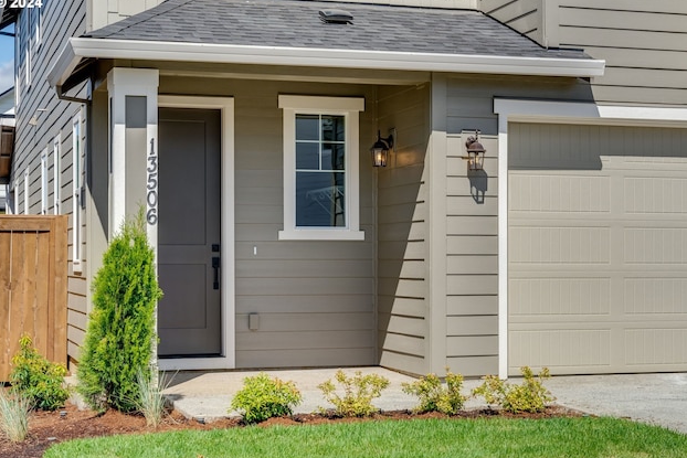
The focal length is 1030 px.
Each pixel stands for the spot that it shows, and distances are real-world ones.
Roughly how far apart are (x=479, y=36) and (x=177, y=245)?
3527mm

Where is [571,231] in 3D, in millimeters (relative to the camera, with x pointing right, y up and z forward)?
(2127, -21, 9613)

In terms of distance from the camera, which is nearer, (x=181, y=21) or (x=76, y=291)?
(x=181, y=21)

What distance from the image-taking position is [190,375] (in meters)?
9.55

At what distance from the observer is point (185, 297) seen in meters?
10.1

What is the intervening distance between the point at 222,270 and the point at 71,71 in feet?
7.85

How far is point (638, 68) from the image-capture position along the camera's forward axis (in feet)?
31.6

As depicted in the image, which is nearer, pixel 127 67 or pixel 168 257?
pixel 127 67

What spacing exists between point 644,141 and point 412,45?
2521 millimetres

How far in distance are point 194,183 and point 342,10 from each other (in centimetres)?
224

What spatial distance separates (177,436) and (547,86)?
16.0ft

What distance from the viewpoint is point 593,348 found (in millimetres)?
9604

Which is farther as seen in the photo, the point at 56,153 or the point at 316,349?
the point at 56,153

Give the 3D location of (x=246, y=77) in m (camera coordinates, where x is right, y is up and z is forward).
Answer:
(-0.83, 1.30, 8.88)

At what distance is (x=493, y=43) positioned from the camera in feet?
30.8

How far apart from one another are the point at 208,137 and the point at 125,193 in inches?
78.3

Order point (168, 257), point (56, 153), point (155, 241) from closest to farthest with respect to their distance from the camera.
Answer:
point (155, 241)
point (168, 257)
point (56, 153)

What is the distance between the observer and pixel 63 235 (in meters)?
10.6

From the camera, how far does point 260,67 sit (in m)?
8.77

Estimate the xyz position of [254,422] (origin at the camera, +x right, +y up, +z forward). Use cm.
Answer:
(-60, -131, 698)

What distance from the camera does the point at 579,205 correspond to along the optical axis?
9.64 meters

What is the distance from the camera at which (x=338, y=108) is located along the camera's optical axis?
10.2 meters

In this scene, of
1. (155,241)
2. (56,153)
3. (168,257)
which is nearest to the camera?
(155,241)
